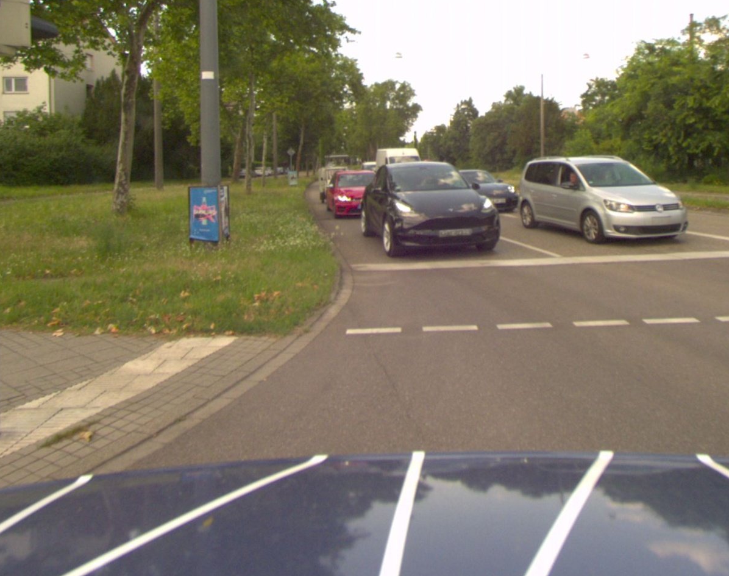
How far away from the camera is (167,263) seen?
29.6 ft

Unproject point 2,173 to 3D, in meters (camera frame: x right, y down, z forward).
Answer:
(-21.05, -6.96, 34.34)

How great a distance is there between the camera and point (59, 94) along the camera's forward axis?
4516 centimetres

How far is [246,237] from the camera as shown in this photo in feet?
40.1

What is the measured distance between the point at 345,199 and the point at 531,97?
54.2 metres

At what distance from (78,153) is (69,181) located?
6.54 ft

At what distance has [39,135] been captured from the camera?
40761 mm

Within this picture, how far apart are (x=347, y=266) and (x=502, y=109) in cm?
6527

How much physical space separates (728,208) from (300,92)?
33084mm

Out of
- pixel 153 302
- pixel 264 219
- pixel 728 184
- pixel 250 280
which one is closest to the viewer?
pixel 153 302

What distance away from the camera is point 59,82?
1769 inches

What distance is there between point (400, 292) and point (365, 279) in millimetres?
1106

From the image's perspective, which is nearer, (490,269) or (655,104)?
(490,269)

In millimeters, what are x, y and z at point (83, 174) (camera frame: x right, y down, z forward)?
(-19123, -8077, 39726)

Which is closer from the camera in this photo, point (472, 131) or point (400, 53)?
point (400, 53)

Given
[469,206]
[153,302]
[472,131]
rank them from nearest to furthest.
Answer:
[153,302] → [469,206] → [472,131]

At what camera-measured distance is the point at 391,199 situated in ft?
32.0

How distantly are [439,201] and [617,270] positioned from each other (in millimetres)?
3133

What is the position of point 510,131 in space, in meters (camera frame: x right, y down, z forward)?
(18.23, -18.94, 64.45)

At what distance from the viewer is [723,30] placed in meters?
26.9

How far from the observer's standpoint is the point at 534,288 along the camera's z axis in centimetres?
730

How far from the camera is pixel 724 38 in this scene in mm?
27276

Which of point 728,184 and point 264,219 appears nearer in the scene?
point 264,219
